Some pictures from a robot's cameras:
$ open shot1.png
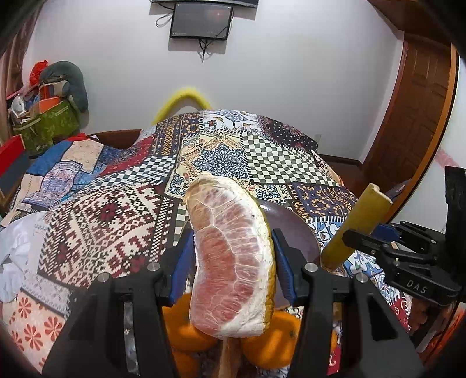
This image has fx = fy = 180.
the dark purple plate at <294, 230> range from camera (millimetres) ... 263
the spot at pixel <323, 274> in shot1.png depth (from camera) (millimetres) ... 67
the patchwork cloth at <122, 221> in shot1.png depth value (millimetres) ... 215
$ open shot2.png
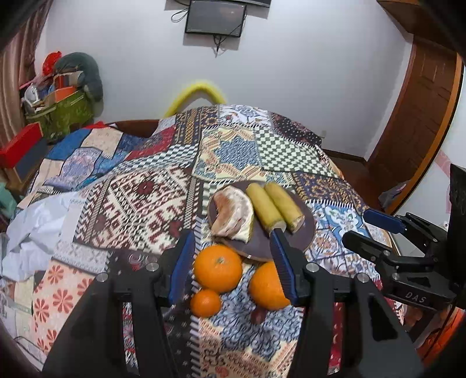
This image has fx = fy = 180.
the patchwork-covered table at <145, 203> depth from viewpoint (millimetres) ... 279
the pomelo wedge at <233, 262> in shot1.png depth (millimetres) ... 89
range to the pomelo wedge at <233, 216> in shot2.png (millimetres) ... 253
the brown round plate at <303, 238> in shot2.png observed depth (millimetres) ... 276
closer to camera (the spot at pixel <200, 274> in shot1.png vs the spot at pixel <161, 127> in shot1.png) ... spot at pixel <200, 274> in shot1.png
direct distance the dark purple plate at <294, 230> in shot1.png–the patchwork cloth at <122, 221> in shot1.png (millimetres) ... 257
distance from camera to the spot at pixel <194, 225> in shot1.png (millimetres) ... 108
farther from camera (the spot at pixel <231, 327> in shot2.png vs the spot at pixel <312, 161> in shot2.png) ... spot at pixel <312, 161> in shot2.png
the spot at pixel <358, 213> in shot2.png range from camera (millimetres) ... 378
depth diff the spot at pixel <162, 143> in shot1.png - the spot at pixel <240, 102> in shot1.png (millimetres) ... -828
